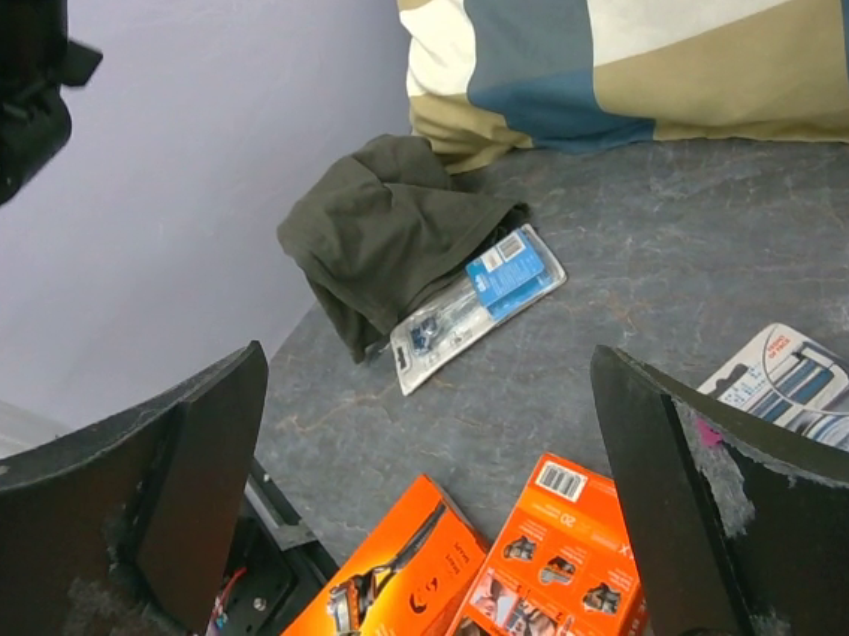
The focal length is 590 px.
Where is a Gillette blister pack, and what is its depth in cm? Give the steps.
Position in the image: (519, 270)
Edges: (394, 360), (548, 249)
Size in pixels = √((548 - 394)² + (360 - 249)²) = 190 px
True size ≈ 19.7 cm
Depth = focal length · true size / size in pixels = 590 · 19.7 / 190 = 61.2 cm
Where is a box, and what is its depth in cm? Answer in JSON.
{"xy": [405, 580], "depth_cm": 41.4}
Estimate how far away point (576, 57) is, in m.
0.54
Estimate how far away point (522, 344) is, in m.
0.52
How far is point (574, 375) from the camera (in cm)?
46.5
